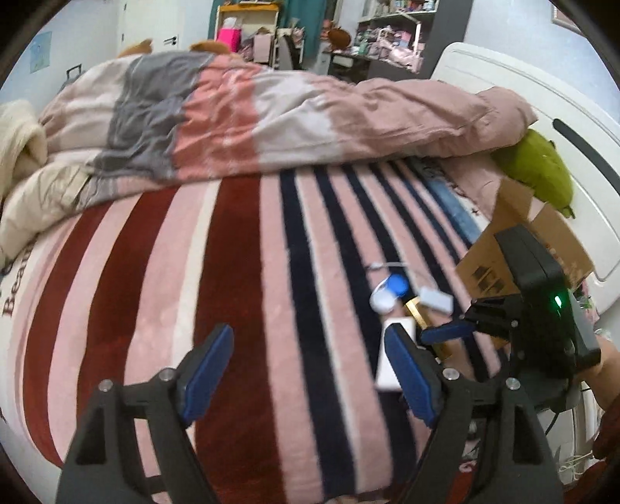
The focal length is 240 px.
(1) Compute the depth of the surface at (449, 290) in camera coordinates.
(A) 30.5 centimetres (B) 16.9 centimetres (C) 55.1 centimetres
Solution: (A)
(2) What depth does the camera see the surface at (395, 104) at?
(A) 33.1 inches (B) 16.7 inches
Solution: (B)
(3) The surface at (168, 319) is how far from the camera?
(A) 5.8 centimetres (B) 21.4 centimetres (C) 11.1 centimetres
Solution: (B)
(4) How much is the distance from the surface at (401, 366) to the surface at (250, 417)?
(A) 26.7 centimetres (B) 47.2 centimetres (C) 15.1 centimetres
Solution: (C)
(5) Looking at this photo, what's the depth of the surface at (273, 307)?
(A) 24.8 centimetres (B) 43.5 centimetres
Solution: (A)
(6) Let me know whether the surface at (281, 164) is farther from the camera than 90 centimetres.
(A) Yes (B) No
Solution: (B)
